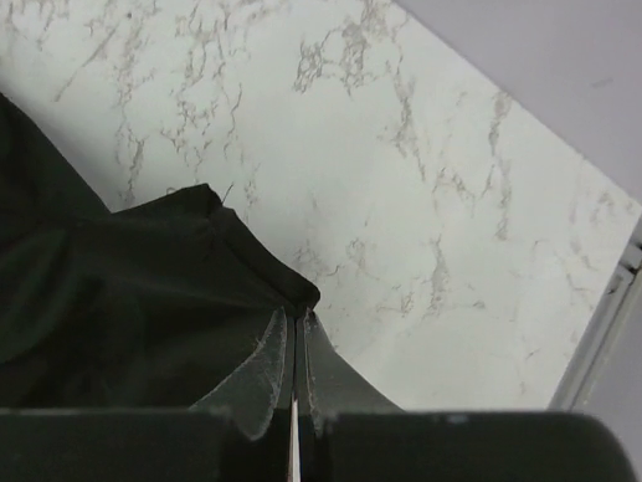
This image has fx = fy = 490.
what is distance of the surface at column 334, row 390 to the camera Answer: 0.087m
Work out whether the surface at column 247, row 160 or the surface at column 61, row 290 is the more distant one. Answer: the surface at column 247, row 160
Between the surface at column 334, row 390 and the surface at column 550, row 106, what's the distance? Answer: 0.478m
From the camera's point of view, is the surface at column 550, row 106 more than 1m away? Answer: no
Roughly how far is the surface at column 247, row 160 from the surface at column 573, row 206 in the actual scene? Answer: 0.331m
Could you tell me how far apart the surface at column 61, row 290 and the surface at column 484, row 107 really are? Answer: 0.411m
